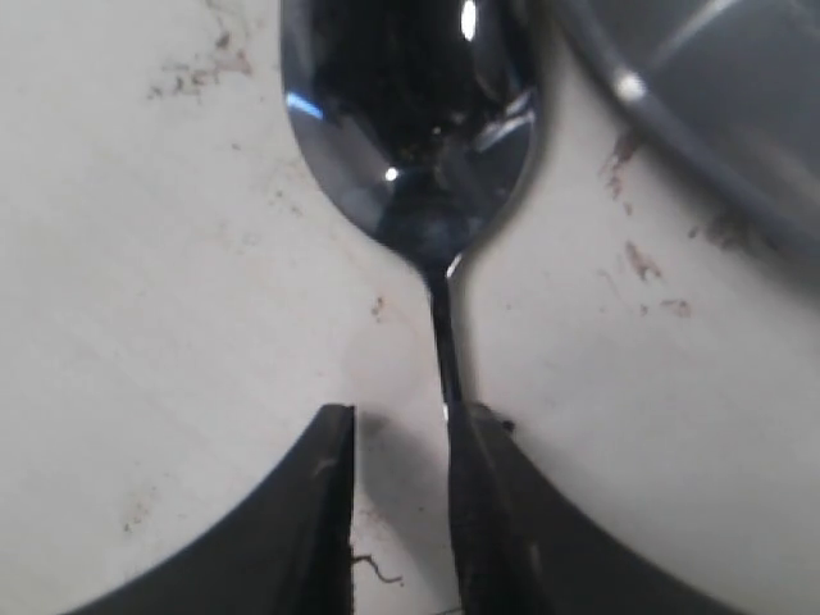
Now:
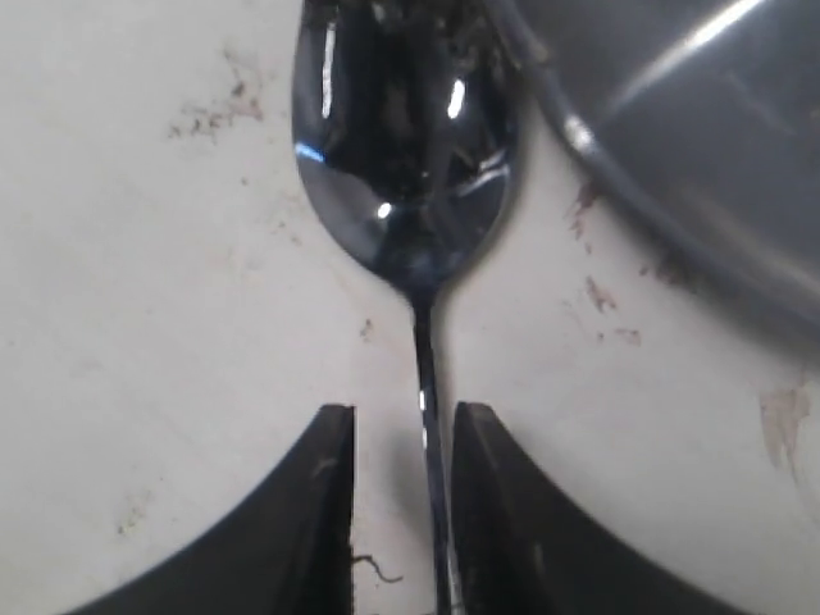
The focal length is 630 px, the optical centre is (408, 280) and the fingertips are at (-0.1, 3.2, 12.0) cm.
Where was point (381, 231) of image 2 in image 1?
[388, 196]
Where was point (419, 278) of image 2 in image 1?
[434, 249]
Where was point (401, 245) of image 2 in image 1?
[412, 212]
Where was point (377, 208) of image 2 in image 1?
[384, 170]
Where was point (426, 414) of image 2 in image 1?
[447, 396]
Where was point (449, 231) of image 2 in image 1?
[466, 193]
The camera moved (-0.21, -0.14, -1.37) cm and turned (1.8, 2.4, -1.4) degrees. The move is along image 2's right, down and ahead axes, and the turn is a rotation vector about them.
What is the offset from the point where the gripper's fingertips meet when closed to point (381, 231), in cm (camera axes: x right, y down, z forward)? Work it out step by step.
Same point in image 1: (388, 196)
Lens distortion: small
Without the rotation = (388, 196) rotated by (-1.8, -2.4, 1.4) degrees = (363, 215)
Disparity in x = 363 - 381 = -18 px
Pixels from centre = 363 - 408 = -45 px
Depth = (focal length * move right - pixels from centre * move ahead) / disparity = (630 * (-0.21) - (-45) * (-1.37)) / (-18) = (-132.3 - 61.65) / (-18) = -193.95 / (-18) = 10.8 cm
Right of the camera = (x - centre x) * depth / focal length = (381 - 408) * 10.8 / 630 = -0.5 cm
Down from the camera = (y - centre y) * depth / focal length = (231 - 280) * 10.8 / 630 = -0.8 cm
From the fingertips = (right, down, depth) - fingertips = (-0.5, -0.8, 10.8) - (-0.1, 3.2, 12.0) = (-0.4, -4.0, -1.2) cm
If I closed now, would that point be between the fingertips? no
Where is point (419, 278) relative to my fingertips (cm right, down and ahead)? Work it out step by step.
Same point in image 1: (434, 249)
Lens distortion: small
Without the rotation = (434, 249) rotated by (-1.8, -2.4, 1.4) degrees = (408, 269)
Disparity in x = 408 - 419 = -11 px
Pixels from centre = 408 - 408 = 0 px
Depth = (focal length * move right - pixels from centre * move ahead) / disparity = (630 * (-0.21) - 0 * (-1.37)) / (-11) = (-132.3 - 0) / (-11) = -132.3 / (-11) = 12.0 cm
Right of the camera = (x - centre x) * depth / focal length = (419 - 408) * 12.0 / 630 = 0.2 cm
Down from the camera = (y - centre y) * depth / focal length = (278 - 280) * 12.0 / 630 = 0.0 cm
From the fingertips = (right, down, depth) - fingertips = (0.2, 0.0, 12.0) - (-0.1, 3.2, 12.0) = (0.3, -3.2, 0.0) cm
If I closed now, would that point be between the fingertips? no
